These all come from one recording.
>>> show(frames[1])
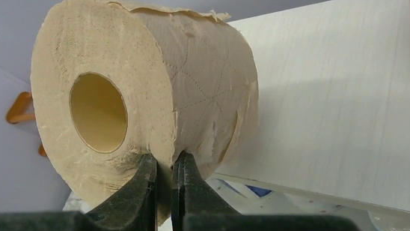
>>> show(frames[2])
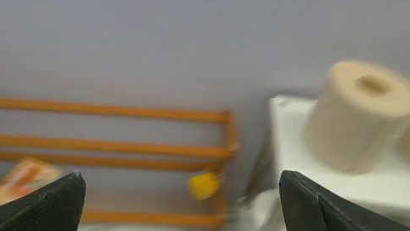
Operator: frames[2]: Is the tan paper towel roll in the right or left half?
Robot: right
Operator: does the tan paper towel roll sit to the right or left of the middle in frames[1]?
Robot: left
